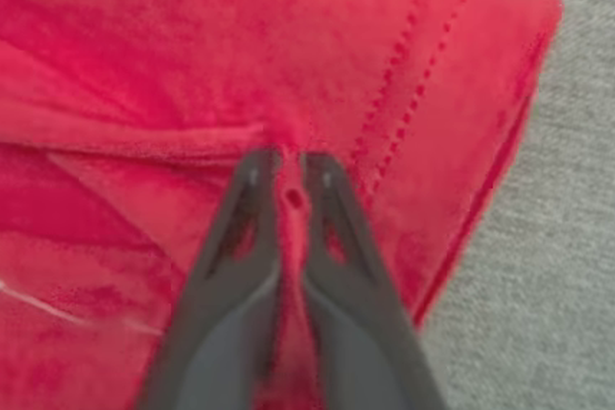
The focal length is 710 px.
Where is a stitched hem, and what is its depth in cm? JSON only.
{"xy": [421, 51], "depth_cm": 10.7}
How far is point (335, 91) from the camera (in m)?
0.110
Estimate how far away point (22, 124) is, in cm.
11.7
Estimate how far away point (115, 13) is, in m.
0.117
